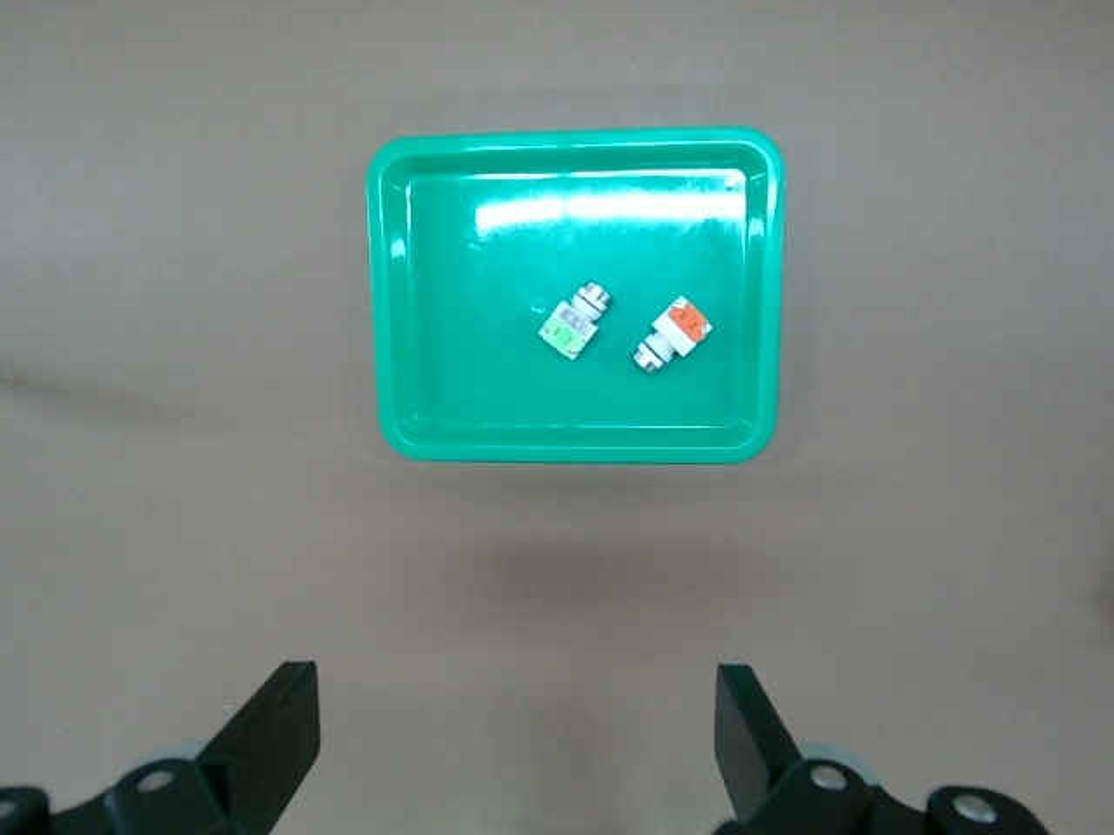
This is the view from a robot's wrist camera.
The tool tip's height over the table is 42.8 cm.
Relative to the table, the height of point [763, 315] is 2.5 cm.
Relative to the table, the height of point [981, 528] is 0.0 cm.
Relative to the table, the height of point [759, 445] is 2.8 cm.
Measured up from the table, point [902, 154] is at 0.0 cm.
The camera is 57.8 cm above the table.
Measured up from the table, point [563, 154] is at 2.0 cm.
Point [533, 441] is 2.3 cm above the table.
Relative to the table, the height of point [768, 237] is 2.5 cm.
